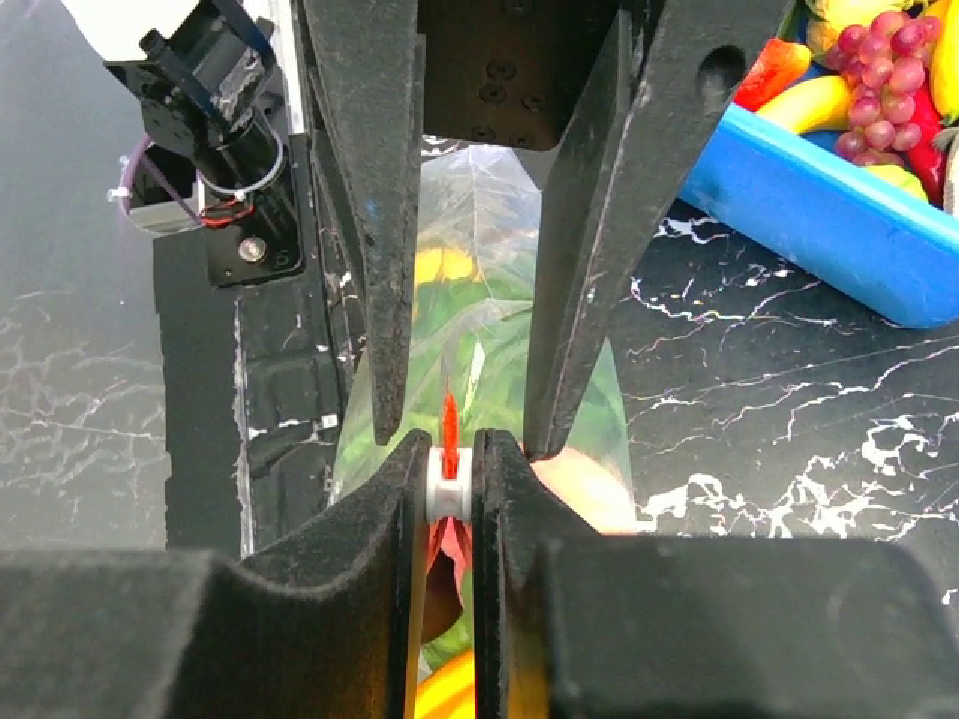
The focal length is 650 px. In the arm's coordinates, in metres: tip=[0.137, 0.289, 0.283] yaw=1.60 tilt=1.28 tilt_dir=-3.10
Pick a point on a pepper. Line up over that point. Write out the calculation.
Pepper: pixel (782, 60)
Spot straight below the gripper: (499, 566)
Offset right in the image ≈ 0.211 m
Offset up in the image ≈ 0.330 m
Image right, in the arm's axes = (cos(yaw), sin(yaw)) = (cos(1.60), sin(1.60)) = (-0.029, 1.000)
Image up, in the arm's axes = (-sin(yaw), cos(yaw)) = (-1.000, -0.029)
Move = offset right · image right + offset up · image up = 0.211 · (-0.029, 1.000) + 0.330 · (-1.000, -0.029) = (-0.336, 0.201) m
New position = tip + move = (0.137, 0.289) + (-0.336, 0.201) = (-0.199, 0.490) m
Distance to move = √((-0.336)² + 0.201²) = 0.392 m
Lined up before the move (within 0.02 m)? 0.392 ≥ 0.02, so no
